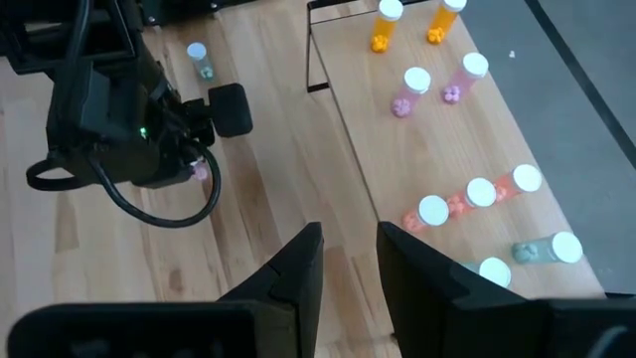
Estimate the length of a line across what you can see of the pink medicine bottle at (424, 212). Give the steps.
Actual size ≈ 2.2 cm
Opposite edges: (420, 201), (429, 226)
Apparent size = √((429 - 420)² + (226 - 201)²) = 27 px
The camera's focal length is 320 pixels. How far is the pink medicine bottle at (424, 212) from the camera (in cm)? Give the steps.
Depth = focal length × actual size / apparent size = 320 × 2.2 / 27 = 26.1 cm
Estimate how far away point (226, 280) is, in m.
0.45
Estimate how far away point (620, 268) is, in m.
1.33
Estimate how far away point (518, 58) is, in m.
1.63
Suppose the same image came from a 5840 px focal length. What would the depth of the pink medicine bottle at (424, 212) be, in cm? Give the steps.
Depth = focal length × actual size / apparent size = 5840 × 2.2 / 27 = 475.9 cm
